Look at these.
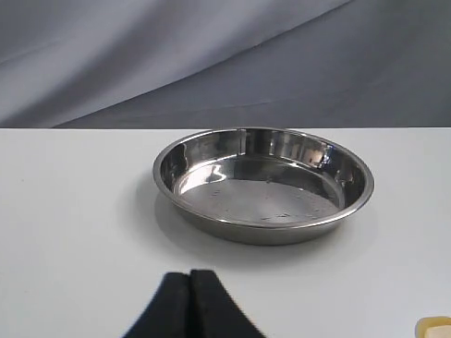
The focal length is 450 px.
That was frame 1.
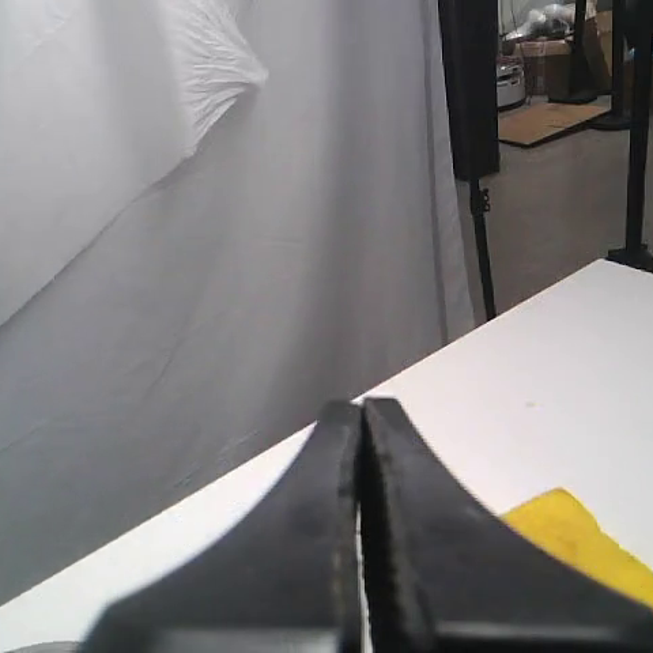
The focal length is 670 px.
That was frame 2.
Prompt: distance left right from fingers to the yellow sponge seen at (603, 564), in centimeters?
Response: 15.5 to the right

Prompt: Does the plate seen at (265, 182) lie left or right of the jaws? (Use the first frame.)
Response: right

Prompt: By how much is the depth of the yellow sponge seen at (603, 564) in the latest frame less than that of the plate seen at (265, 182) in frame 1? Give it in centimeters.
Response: 12.7

